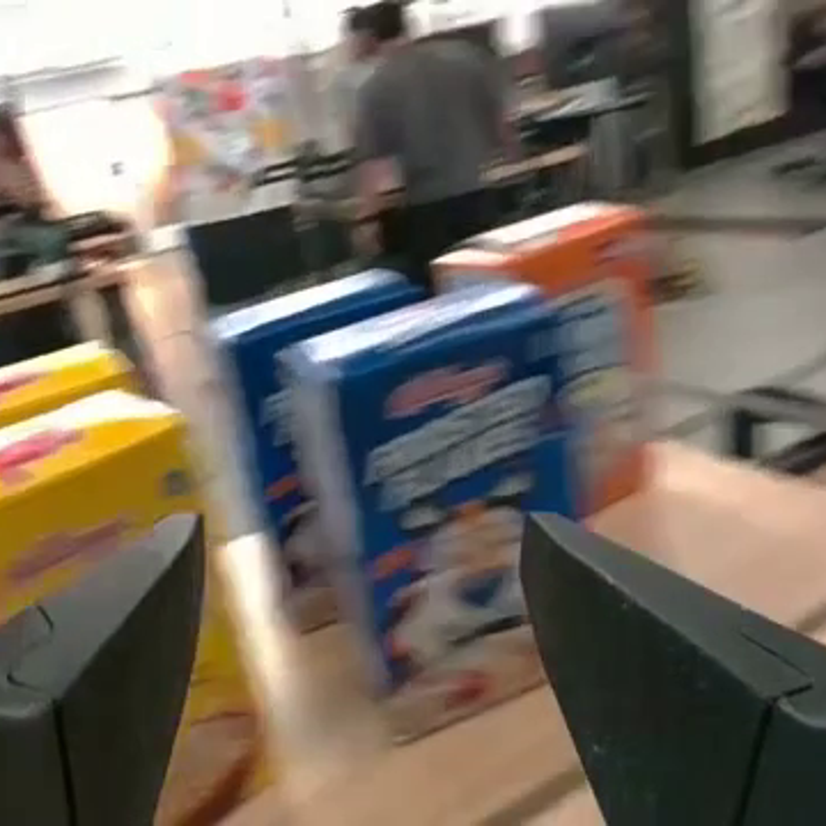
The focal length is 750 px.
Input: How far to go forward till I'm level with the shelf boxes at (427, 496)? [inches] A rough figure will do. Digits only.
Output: 4
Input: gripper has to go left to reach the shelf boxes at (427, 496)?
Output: no
